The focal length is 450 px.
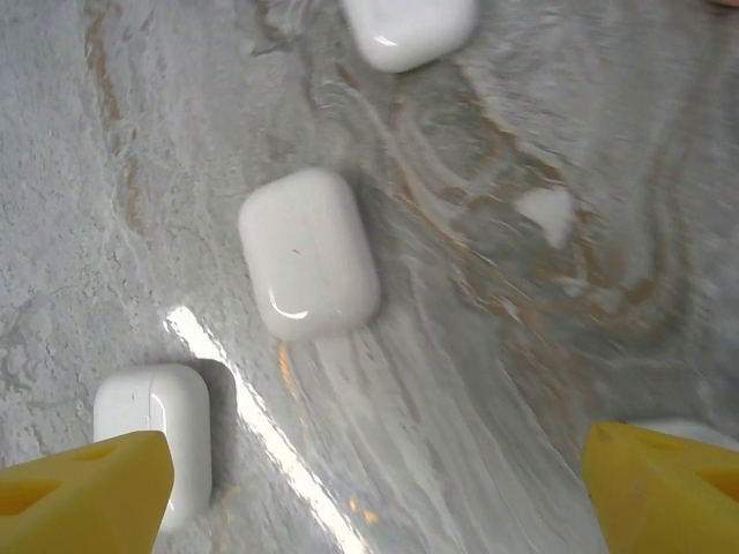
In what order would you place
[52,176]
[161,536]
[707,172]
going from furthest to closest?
[52,176]
[161,536]
[707,172]

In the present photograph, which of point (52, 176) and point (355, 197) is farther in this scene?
point (52, 176)

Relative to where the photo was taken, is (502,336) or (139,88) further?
(139,88)

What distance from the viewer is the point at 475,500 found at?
0.157 meters

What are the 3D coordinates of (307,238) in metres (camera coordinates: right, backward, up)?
(-0.022, -0.155, 0.013)

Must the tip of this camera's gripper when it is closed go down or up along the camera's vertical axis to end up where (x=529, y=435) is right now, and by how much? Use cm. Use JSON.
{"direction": "down", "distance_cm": 1.9}

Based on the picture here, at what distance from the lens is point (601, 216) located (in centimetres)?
15.6

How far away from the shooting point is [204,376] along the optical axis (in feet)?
0.591

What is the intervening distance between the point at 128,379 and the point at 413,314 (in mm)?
108

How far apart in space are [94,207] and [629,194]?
21.5 cm

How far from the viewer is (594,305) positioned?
0.505ft

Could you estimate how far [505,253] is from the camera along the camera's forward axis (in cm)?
16.1

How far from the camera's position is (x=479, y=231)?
6.43 inches

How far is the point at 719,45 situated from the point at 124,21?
0.238m

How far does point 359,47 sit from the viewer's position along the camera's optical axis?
0.583ft

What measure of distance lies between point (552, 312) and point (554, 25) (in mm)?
105

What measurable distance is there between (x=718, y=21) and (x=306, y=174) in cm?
15.1

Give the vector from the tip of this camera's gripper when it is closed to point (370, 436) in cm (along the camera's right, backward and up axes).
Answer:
(-0.2, -7.2, -2.3)

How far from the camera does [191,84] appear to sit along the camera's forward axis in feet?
0.628

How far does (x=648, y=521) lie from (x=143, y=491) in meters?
0.090

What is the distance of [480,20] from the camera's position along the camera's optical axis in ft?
0.556

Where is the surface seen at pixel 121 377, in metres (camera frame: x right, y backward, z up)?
(-0.094, -0.167, -0.038)

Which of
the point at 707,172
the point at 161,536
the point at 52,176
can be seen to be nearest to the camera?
the point at 707,172

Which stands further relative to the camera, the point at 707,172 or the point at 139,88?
the point at 139,88

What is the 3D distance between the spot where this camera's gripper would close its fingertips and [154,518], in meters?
0.046

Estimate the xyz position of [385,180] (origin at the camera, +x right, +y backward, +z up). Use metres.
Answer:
(0.005, -0.172, 0.036)

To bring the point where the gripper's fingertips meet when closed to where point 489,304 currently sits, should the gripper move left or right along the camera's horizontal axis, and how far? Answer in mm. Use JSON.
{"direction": "right", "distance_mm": 41}
